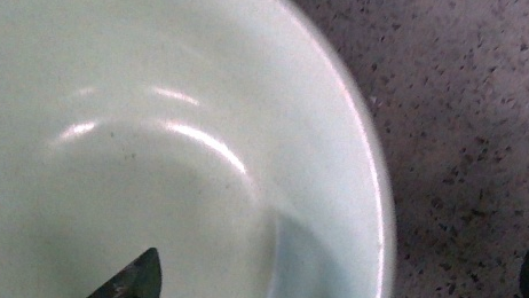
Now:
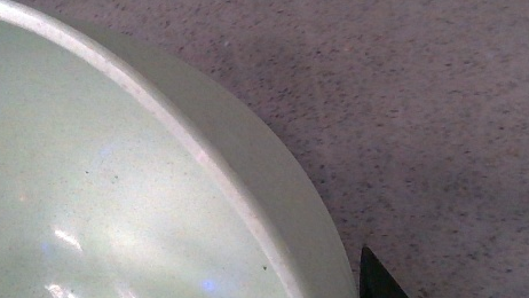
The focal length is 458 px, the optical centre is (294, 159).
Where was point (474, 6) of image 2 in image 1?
out of view
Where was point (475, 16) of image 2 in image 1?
out of view
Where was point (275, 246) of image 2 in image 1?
moved
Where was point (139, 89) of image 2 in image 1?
moved
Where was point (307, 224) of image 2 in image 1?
moved
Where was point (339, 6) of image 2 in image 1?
out of view
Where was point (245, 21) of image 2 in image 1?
out of view
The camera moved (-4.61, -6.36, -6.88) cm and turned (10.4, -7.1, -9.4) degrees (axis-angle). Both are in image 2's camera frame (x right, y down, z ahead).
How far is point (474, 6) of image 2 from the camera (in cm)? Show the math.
Match in image 1: out of view, so can't triangulate
Estimated depth ≈ 27.7 cm
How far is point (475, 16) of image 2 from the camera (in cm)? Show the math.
Match in image 1: out of view, so can't triangulate
Estimated depth ≈ 27.4 cm
